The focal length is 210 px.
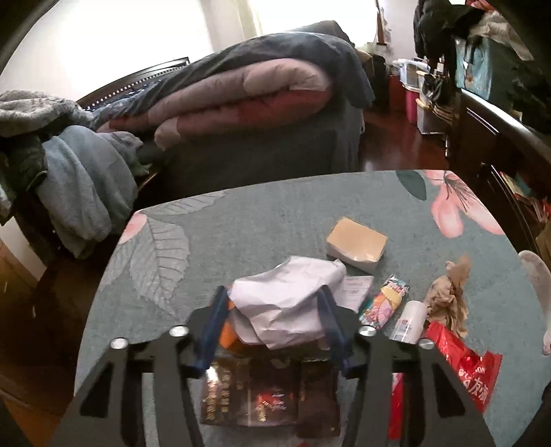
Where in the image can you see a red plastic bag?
(472,371)

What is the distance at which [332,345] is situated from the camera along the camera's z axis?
81 millimetres

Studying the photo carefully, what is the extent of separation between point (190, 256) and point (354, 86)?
456 mm

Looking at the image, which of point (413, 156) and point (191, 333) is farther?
point (413, 156)

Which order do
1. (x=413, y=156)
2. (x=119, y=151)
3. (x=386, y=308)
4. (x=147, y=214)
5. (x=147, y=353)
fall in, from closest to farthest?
(x=147, y=353) < (x=386, y=308) < (x=147, y=214) < (x=119, y=151) < (x=413, y=156)

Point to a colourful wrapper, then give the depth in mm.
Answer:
(384, 303), 142 mm

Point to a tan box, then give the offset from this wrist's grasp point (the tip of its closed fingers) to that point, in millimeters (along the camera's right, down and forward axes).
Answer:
[356, 246], offset (74, -26, 44)

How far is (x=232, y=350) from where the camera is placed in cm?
12.1

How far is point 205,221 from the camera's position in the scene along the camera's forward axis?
0.864 feet

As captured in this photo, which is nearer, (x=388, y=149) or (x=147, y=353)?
(x=147, y=353)

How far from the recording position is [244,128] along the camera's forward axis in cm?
45.1

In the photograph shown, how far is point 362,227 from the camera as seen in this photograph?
0.611ft

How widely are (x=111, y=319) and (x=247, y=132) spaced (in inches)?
18.38

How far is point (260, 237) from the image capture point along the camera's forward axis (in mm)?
228

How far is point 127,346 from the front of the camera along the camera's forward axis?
59 millimetres

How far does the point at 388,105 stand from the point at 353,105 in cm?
230.8

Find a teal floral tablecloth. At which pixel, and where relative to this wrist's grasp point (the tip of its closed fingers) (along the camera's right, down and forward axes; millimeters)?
(261,220), offset (-12, -53, 115)

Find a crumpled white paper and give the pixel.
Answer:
[289,303]

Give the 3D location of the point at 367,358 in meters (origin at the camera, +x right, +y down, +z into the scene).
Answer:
(0.034, 0.044, 0.061)

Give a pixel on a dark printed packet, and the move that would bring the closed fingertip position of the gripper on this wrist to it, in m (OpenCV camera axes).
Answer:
(261, 392), offset (-0.006, 0.064, -0.025)

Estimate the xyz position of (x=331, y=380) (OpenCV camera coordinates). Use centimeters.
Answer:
(3.6, 8.8, 10.3)

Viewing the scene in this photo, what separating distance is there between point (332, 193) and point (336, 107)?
0.31m

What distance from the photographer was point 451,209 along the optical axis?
202 millimetres
